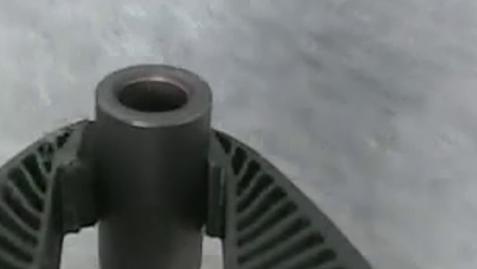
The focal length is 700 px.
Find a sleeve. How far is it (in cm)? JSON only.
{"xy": [151, 171], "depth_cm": 11.9}
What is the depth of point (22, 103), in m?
0.263
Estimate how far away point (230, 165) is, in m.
0.122
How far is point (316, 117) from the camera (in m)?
0.271
